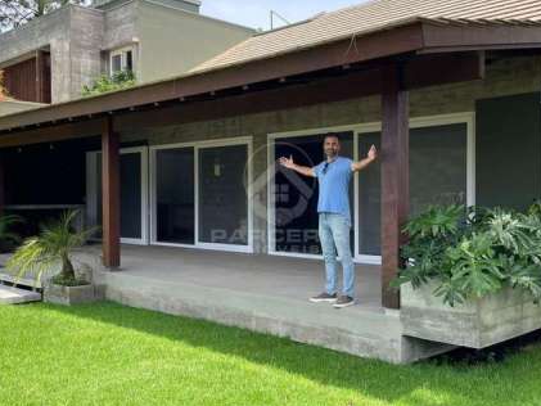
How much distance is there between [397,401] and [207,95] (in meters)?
3.82

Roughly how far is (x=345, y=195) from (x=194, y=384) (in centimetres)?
216

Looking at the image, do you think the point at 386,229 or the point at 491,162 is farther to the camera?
the point at 491,162

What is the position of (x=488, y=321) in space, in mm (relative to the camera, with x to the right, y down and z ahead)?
(1641, 892, 4360)

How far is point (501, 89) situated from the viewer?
21.7 ft

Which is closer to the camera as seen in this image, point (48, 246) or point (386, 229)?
point (386, 229)

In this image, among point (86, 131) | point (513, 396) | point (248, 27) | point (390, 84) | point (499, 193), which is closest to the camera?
point (513, 396)

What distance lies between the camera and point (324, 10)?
14003 millimetres

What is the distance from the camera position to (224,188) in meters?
10.5

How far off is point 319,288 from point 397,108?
7.51 ft

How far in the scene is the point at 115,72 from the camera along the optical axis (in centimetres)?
1613

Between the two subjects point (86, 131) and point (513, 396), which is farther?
point (86, 131)

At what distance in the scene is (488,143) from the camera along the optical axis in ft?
22.1

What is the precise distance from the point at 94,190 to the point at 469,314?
1036 cm

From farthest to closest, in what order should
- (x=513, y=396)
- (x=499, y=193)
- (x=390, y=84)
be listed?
1. (x=499, y=193)
2. (x=390, y=84)
3. (x=513, y=396)

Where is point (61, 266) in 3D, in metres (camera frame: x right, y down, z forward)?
(-2.95, 0.90, 8.36)

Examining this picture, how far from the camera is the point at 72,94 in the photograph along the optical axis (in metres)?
15.8

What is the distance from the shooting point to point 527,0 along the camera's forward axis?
23.4 feet

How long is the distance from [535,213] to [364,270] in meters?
2.43

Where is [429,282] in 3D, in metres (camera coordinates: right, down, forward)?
(1.22, 0.61, 4.46)

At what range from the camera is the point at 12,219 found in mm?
10363

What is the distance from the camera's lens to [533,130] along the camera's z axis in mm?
6361

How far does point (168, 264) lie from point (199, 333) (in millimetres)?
3045
